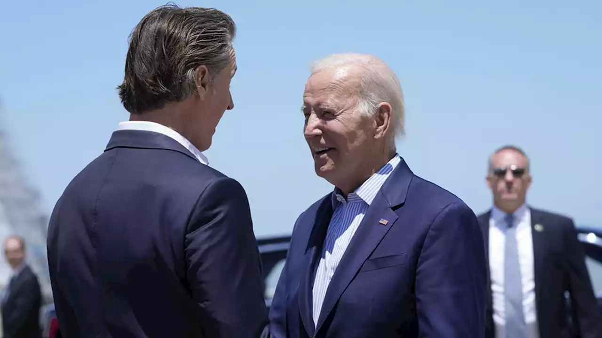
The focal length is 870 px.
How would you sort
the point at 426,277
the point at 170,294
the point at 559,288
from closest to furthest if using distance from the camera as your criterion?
the point at 170,294, the point at 426,277, the point at 559,288

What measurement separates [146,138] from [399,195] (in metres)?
0.91

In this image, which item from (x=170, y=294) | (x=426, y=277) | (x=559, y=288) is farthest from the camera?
(x=559, y=288)

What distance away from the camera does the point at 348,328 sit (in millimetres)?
2627

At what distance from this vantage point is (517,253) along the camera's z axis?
17.8 feet

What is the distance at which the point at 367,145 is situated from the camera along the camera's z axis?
2.83 m

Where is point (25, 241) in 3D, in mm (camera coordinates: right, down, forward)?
(-3793, 994, 11977)

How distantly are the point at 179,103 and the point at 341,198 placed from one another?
890 mm

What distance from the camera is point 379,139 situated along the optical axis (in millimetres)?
2855

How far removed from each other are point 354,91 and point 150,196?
3.07 feet

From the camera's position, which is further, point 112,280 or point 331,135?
point 331,135

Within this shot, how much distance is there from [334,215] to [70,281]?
105 centimetres

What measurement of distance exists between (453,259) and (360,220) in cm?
39

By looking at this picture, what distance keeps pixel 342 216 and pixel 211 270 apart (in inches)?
37.2

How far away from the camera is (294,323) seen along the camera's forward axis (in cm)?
287

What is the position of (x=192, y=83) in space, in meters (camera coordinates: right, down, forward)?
(-0.28, -0.22, 2.21)

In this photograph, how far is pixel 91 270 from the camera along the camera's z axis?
7.11 feet

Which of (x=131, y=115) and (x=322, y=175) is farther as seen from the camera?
(x=322, y=175)

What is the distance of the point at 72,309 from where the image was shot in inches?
88.8

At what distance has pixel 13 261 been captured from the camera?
37.4 ft

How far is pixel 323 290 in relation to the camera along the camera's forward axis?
2795 millimetres

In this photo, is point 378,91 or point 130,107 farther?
point 378,91

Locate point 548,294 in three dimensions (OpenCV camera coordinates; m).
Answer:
(1.50, 0.76, 5.26)
